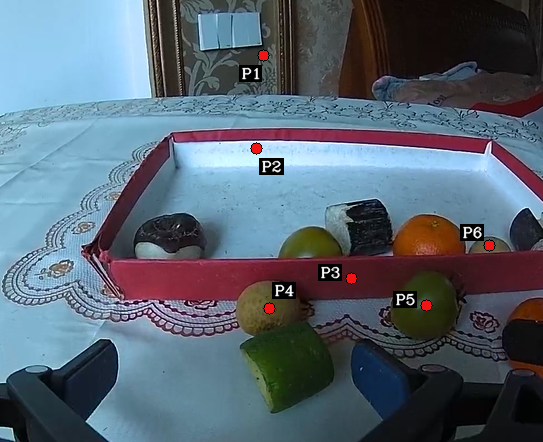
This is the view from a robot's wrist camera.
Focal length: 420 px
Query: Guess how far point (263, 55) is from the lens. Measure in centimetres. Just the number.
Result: 102.9
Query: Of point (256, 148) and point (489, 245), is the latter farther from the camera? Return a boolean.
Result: False
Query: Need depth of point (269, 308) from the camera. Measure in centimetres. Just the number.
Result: 18.7
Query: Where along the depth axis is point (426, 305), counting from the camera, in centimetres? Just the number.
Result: 18.5
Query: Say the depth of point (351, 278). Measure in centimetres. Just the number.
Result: 21.0
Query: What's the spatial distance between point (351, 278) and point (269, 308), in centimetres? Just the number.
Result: 4.9
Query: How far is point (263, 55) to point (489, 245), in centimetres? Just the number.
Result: 93.4
